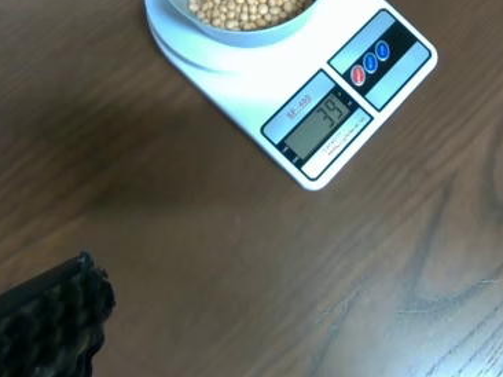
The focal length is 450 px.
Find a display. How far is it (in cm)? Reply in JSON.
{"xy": [331, 112], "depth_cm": 33.5}
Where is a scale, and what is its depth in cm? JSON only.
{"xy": [309, 91], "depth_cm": 33.6}
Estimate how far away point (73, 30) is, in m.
0.36
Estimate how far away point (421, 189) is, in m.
0.34
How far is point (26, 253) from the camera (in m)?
0.31
